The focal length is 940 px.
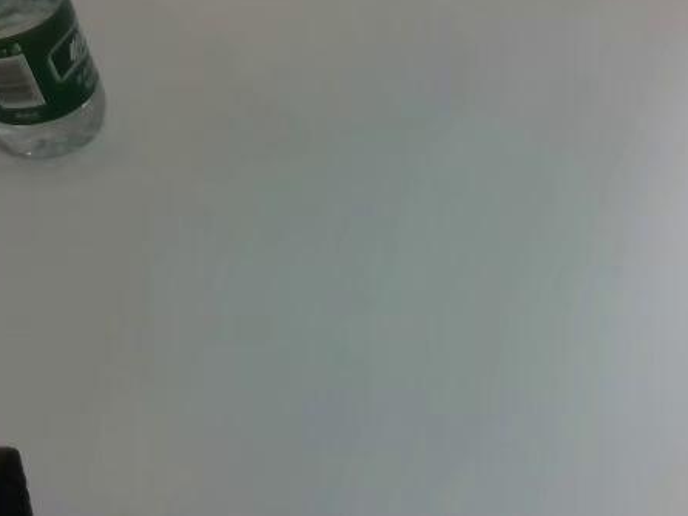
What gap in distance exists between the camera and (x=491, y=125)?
1.595 feet

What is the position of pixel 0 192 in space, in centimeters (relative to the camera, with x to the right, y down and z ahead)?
(-16.3, -3.1, 46.4)

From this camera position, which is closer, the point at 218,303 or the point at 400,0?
the point at 218,303

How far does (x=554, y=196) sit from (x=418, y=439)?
151mm

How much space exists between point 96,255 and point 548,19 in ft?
0.947

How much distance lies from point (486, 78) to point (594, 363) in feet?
0.635

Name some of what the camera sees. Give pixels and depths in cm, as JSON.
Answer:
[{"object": "bottle", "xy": [20, 54], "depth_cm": 44.7}]

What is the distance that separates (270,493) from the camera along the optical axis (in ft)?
1.149

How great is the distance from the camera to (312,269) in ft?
1.395

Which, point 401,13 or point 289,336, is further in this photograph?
point 401,13

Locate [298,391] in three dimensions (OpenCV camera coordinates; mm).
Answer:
(-18, 54, 380)

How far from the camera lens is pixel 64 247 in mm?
440

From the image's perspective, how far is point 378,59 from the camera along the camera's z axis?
52.4 cm

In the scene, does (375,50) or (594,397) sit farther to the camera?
(375,50)

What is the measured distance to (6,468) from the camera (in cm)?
11.6

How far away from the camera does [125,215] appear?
1.484 ft

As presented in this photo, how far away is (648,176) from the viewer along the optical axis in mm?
456

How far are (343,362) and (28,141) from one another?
20.1cm
